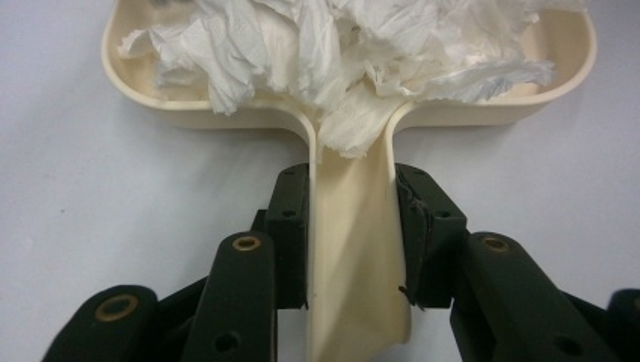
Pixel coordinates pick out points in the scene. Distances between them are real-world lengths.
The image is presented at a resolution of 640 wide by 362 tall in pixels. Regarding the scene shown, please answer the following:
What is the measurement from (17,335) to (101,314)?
10.7cm

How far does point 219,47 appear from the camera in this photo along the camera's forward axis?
0.087 metres

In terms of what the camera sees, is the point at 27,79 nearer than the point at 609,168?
No

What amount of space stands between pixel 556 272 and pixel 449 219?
80mm

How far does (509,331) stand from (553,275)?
0.289 feet

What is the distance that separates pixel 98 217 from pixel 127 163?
0.025 meters

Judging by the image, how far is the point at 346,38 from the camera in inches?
3.53

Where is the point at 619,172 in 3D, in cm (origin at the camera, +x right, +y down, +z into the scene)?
(11.7, -0.3, 12.7)

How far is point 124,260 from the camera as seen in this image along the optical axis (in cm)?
12.5

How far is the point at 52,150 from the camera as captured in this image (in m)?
0.143

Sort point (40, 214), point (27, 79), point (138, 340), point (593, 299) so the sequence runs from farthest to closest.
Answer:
point (27, 79) > point (40, 214) > point (593, 299) > point (138, 340)

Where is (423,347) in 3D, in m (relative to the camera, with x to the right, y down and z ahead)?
(0.035, 0.056, 0.111)

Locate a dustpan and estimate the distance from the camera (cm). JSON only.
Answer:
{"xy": [355, 227], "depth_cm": 9.3}

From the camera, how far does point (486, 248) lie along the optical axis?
2.50 inches

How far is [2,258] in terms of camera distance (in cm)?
12.8

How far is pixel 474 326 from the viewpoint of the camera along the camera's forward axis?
0.062 metres

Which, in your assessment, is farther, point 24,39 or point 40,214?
point 24,39

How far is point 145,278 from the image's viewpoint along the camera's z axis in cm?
12.3
